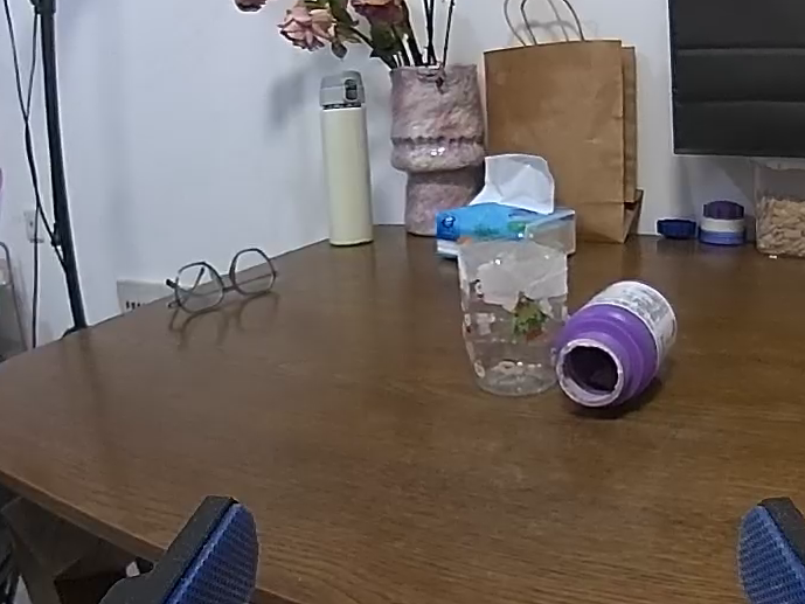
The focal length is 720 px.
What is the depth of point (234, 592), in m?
0.100
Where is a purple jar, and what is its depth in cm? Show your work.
Pixel: (610, 348)
Edge pixels: (584, 306), (648, 387)
Span in pixels = √((648 − 584)² + (387 − 306)²) = 103 px
True span ≈ 6.2 cm
Distance = focal length × true span / span in pixels = 720 × 6.2 / 103 = 43.3 cm
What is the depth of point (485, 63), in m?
0.989
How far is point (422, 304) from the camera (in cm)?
68.2
